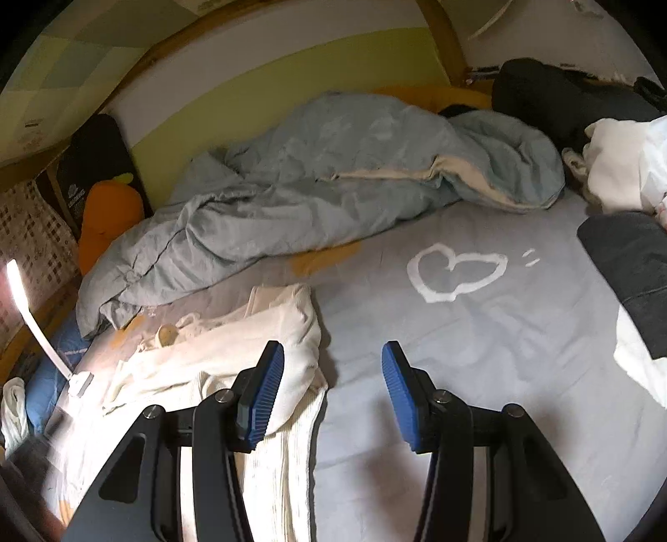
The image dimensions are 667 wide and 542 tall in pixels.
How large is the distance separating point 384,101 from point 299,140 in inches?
10.57

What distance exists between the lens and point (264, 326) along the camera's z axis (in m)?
0.320

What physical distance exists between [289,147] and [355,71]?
1.658ft

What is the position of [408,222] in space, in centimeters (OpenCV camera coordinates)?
(13.5, -10.6, 44.3)

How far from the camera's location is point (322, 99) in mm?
683

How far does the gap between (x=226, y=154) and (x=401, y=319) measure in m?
0.920

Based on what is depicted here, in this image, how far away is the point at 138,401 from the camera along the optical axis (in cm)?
29.0

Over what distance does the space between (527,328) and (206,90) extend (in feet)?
3.915

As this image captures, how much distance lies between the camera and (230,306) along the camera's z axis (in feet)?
1.460

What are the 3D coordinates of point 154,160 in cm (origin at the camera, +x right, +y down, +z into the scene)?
(-78.8, -53.2, 82.7)

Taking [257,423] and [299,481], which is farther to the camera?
[299,481]

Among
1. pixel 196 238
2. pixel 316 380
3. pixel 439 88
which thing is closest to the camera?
pixel 316 380

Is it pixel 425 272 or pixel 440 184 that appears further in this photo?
pixel 440 184

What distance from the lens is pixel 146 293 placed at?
0.591 metres

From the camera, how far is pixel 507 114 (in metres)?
0.434

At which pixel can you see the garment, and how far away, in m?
(259, 334), 0.314 m

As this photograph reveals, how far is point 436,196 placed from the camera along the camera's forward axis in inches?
16.92

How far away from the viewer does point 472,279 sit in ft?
0.885
